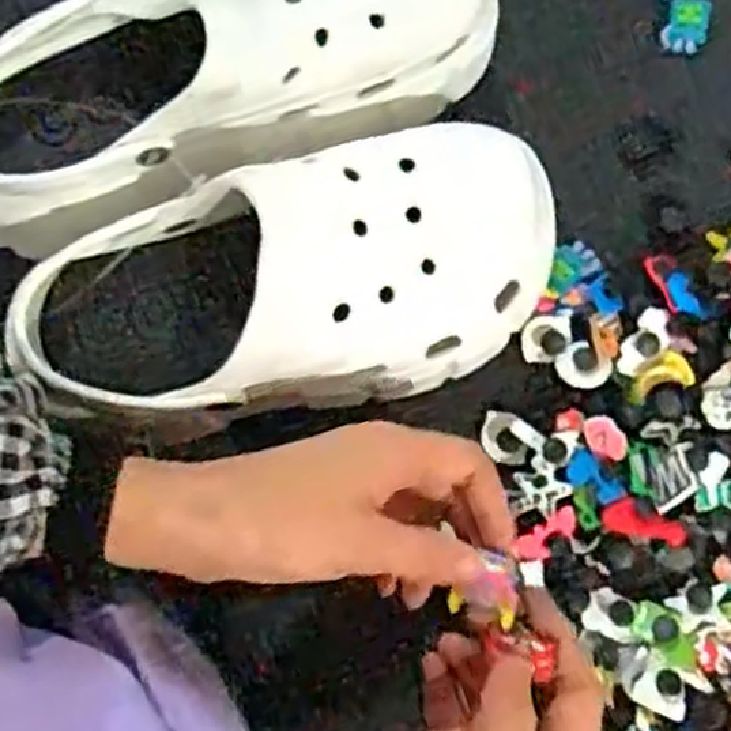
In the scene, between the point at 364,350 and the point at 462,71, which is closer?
the point at 364,350

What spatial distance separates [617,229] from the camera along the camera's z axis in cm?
51.4

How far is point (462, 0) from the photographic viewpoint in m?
0.467

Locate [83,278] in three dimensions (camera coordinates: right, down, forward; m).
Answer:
(-0.119, -0.037, 0.460)

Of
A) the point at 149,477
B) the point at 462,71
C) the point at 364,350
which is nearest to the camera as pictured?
the point at 149,477

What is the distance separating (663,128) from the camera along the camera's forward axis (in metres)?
0.526

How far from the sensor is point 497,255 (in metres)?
0.462

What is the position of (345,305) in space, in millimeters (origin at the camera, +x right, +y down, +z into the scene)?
(-8, -25, 440)

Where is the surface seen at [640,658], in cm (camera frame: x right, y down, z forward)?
(12.3, 13.0, 47.8)

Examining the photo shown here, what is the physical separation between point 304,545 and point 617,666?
17.0cm

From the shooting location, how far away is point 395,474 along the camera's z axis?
41.3 cm

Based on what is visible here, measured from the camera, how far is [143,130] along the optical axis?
0.446 metres

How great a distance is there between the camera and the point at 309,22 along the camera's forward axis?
1.488 feet

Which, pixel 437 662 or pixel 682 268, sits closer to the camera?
pixel 437 662

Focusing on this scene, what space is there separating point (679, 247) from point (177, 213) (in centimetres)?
23.7

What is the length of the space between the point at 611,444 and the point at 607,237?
0.331 feet

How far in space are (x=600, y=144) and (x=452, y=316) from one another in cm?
14.0

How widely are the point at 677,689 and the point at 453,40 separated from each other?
0.304 metres

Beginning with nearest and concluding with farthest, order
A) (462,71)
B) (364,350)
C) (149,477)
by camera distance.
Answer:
(149,477), (364,350), (462,71)

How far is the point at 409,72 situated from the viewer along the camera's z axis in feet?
1.579

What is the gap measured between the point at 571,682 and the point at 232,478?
15.4cm

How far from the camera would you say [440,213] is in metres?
0.456

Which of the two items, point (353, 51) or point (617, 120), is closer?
point (353, 51)
